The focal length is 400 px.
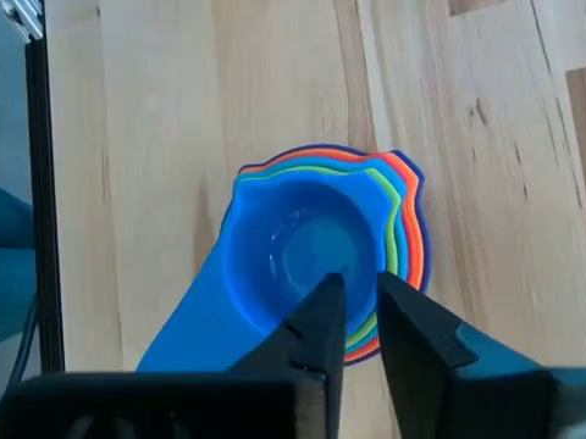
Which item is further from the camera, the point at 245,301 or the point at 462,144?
the point at 462,144

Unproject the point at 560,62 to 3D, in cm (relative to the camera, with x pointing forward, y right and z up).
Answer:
(16.5, 11.9, 7.0)

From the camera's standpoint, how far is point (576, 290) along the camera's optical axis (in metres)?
0.159

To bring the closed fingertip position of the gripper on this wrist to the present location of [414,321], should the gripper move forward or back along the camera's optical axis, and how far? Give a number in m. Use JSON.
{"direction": "back", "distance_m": 0.034}

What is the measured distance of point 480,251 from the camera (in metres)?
0.176

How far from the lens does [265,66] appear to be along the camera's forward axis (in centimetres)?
22.6

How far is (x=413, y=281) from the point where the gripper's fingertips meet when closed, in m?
0.026

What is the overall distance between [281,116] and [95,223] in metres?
0.147

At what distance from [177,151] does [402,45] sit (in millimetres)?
144

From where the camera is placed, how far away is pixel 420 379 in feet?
0.229

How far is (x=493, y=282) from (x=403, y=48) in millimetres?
123

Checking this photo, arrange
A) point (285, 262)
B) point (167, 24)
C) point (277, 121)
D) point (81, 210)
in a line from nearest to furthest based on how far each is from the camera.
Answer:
point (285, 262), point (277, 121), point (167, 24), point (81, 210)

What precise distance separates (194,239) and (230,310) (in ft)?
0.338

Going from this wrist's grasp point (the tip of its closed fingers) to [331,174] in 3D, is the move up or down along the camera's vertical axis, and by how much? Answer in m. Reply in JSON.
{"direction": "up", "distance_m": 0.034}

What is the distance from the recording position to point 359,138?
202 millimetres

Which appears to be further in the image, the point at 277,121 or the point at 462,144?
the point at 277,121

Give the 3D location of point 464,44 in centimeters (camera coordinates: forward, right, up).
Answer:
(18.3, 8.2, 8.4)

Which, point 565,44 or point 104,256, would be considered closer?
point 565,44

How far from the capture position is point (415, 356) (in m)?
0.072

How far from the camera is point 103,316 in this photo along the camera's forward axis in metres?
0.266

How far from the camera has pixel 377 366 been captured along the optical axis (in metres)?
0.192

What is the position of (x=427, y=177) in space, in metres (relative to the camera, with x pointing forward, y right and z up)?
(0.187, 0.066, 0.020)

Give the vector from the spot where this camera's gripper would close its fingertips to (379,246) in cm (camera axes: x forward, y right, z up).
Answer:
(1.9, 0.8, 1.0)

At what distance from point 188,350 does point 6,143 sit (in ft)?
6.048

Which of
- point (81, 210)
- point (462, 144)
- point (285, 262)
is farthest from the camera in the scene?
point (81, 210)

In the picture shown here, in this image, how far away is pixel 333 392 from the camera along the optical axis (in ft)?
0.220

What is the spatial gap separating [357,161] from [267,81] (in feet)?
0.368
